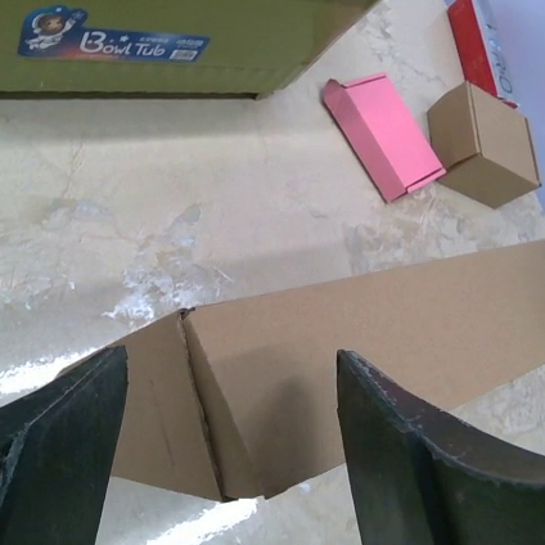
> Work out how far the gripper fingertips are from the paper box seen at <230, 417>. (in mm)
Roughly 17 millimeters.
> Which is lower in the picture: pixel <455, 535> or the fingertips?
Pixel <455, 535>.
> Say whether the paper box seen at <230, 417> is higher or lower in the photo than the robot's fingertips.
Lower.
